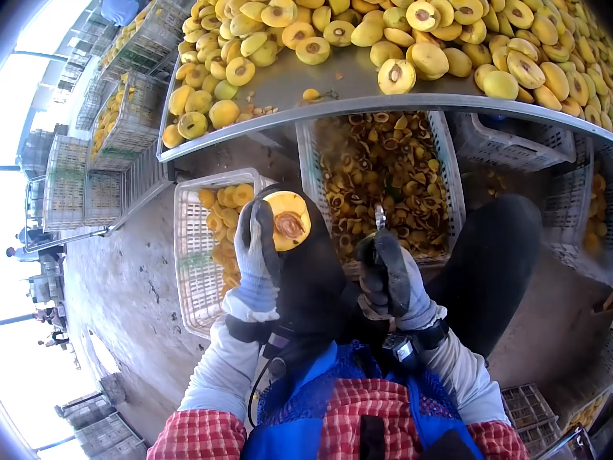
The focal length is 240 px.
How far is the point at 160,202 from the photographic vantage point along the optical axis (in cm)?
119.9

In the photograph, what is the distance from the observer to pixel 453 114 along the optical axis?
1.810 feet

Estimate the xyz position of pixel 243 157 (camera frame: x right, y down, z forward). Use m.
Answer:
(-0.266, -0.305, 0.933)

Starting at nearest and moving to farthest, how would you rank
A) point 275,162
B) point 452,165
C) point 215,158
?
1. point 452,165
2. point 275,162
3. point 215,158

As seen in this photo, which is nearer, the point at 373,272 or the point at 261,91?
the point at 373,272

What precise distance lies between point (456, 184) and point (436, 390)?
392 millimetres

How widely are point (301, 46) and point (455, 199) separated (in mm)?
451

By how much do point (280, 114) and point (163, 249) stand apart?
3.837ft

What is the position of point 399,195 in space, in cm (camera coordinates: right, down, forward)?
(23.5, -8.9, 56.1)

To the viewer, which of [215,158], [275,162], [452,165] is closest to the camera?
[452,165]

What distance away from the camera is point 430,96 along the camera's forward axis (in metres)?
0.274

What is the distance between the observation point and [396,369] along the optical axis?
272 millimetres

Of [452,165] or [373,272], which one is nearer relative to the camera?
[373,272]

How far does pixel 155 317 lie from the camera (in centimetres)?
125.9

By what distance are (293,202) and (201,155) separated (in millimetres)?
911

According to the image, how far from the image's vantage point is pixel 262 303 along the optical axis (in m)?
0.288

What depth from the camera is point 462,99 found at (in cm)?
25.4

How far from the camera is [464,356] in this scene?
243mm

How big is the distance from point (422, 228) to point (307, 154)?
342mm

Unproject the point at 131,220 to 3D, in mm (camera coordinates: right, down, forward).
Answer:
(-1271, -80, 1362)

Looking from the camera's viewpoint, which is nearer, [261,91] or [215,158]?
[261,91]

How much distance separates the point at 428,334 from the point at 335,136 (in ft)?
1.734

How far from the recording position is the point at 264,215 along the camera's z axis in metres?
0.266
